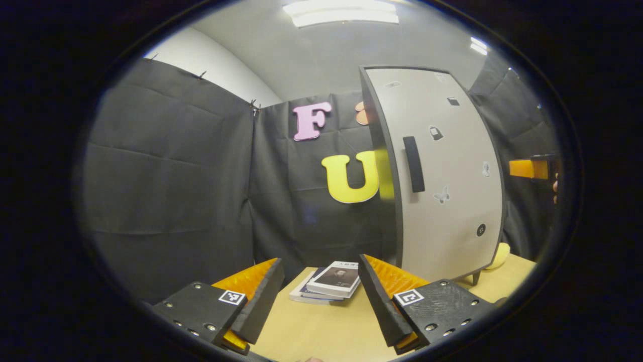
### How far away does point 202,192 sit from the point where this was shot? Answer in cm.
about 69.4 cm

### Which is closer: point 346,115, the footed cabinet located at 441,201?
the footed cabinet located at 441,201

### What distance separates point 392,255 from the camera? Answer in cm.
about 42.0 cm

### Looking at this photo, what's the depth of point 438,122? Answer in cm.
about 34.4 cm

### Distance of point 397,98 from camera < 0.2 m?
no

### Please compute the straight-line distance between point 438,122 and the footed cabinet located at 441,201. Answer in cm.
about 25.8 cm

